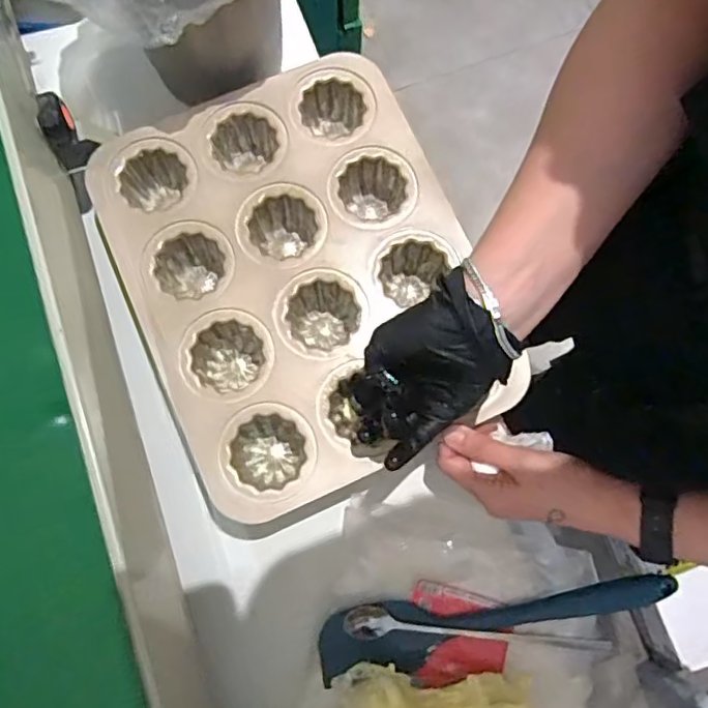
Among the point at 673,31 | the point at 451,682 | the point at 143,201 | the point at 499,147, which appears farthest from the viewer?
the point at 499,147

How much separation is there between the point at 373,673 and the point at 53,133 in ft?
1.46

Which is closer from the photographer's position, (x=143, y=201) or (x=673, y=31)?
(x=673, y=31)

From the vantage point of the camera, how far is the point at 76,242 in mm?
490

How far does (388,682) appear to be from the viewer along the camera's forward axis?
0.41m

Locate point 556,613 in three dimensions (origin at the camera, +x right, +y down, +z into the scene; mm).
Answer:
(153, 196, 456)

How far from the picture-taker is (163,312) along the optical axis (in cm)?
44.4

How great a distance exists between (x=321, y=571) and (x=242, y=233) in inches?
10.45

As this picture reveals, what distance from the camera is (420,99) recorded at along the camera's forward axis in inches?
53.46

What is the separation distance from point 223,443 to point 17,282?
0.37 meters

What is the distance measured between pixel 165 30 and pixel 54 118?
10.5 centimetres

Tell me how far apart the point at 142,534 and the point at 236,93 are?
0.36 metres

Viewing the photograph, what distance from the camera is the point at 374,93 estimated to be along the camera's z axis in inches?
19.49

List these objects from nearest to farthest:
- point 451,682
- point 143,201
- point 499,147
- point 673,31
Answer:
point 673,31
point 451,682
point 143,201
point 499,147

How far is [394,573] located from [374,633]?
44 mm

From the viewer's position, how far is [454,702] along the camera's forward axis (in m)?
0.41

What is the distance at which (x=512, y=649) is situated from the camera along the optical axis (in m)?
0.45

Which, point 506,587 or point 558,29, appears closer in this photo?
point 506,587

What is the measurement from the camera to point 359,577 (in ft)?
1.48

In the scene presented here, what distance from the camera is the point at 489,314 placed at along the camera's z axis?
13.66 inches

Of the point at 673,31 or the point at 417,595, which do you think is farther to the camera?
the point at 417,595

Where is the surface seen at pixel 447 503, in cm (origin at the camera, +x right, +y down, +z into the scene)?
(7.4, 11.9, 47.8)

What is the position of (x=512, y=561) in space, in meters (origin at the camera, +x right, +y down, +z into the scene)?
(0.123, 0.161, 0.467)
